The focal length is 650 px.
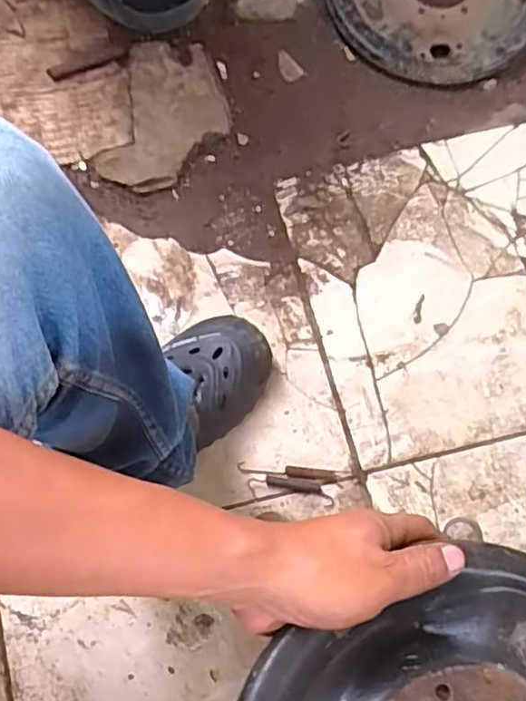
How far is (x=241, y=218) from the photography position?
841mm

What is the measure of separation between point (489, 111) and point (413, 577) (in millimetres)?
742

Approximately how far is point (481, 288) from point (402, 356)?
13.2 centimetres

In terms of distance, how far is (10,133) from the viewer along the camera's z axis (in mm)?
298

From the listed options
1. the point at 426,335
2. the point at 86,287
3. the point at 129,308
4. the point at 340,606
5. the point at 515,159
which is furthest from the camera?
the point at 515,159

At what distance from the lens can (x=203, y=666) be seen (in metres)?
0.606

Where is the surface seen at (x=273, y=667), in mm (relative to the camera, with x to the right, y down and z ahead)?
(5, 164, 309)

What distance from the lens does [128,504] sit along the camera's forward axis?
0.279m

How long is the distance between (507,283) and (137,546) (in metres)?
0.647

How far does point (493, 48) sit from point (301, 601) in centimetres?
84.0

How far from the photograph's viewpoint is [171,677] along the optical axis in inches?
23.67

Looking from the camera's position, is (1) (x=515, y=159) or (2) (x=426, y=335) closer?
(2) (x=426, y=335)

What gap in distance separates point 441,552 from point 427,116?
0.698 meters

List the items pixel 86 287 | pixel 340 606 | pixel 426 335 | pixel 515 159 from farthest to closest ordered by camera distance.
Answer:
pixel 515 159
pixel 426 335
pixel 86 287
pixel 340 606

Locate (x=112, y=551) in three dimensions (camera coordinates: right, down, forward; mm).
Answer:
(-67, 90, 272)

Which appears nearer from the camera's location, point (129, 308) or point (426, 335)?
point (129, 308)

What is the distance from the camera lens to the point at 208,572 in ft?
0.950

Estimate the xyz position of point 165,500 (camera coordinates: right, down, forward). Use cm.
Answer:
(-4.5, 7.1, 29.0)

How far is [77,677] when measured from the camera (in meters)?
0.596

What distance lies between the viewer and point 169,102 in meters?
0.873

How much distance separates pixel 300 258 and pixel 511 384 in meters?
0.290

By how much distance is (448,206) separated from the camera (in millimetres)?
846

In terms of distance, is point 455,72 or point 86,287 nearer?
point 86,287
